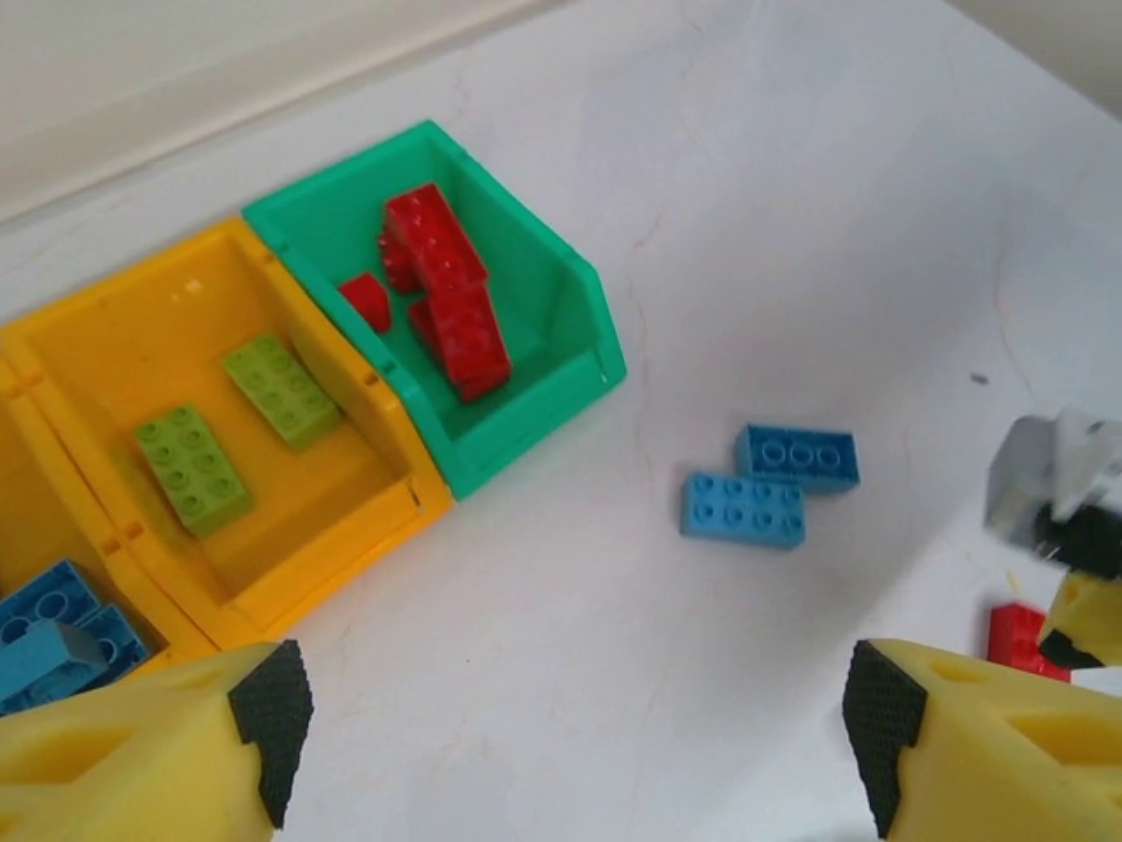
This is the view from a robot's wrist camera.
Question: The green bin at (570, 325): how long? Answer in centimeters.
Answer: around 18.4 centimeters

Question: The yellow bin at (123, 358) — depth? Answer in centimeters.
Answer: around 35.1 centimeters

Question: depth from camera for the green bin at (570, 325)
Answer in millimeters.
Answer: around 386 millimeters

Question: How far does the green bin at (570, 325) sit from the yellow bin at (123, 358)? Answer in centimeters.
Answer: around 23.3 centimeters

